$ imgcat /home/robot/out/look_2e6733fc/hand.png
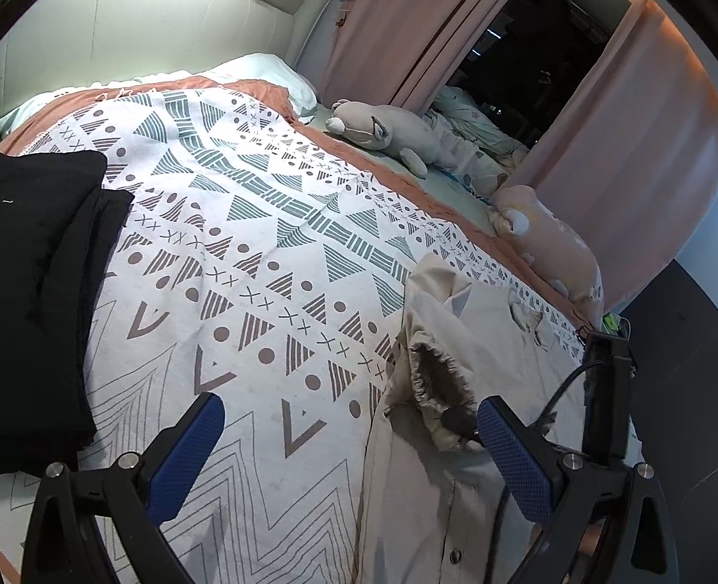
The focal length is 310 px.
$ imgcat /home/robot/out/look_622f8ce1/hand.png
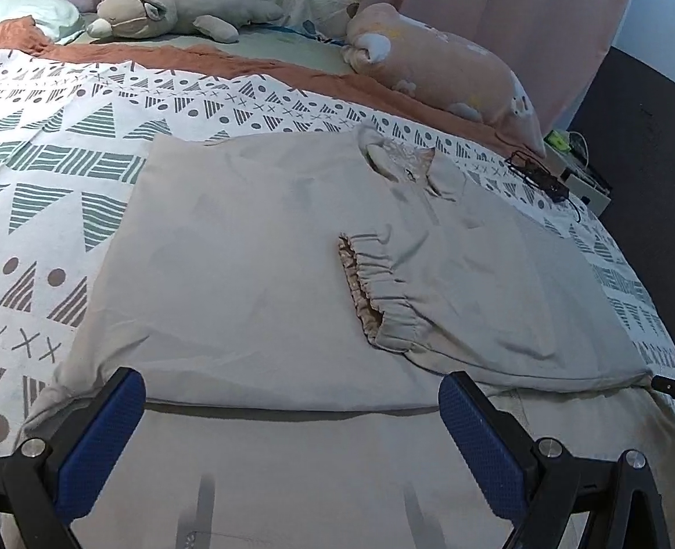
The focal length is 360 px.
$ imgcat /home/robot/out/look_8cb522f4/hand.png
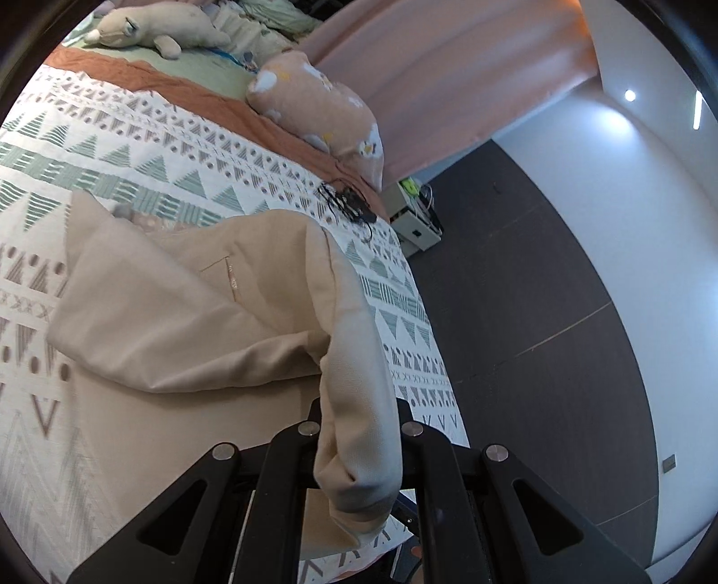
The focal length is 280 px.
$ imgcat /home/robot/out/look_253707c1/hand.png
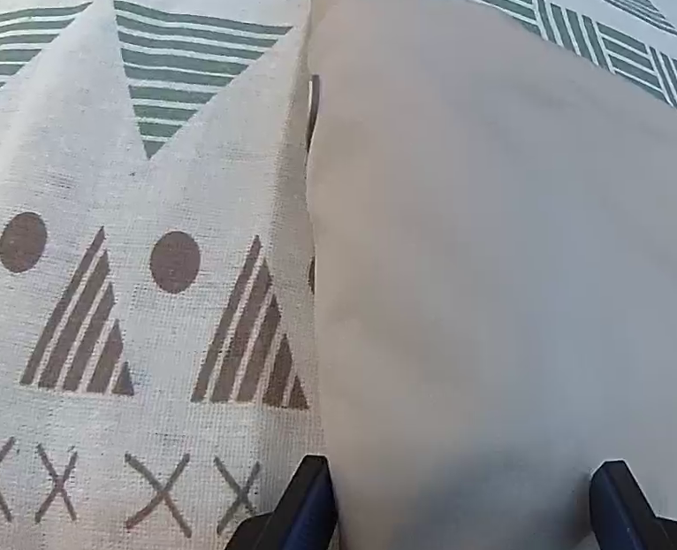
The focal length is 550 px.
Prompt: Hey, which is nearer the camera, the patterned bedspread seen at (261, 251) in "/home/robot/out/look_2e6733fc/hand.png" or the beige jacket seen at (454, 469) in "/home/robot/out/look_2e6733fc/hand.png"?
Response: the beige jacket

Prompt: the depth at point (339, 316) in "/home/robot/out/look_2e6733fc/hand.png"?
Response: 33.1 cm

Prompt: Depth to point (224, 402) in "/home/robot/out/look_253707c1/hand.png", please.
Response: 12.3 cm

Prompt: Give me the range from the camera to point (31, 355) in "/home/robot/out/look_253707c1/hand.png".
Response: 11.5 cm

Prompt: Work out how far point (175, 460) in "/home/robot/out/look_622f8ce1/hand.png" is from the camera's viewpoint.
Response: 14.5 cm

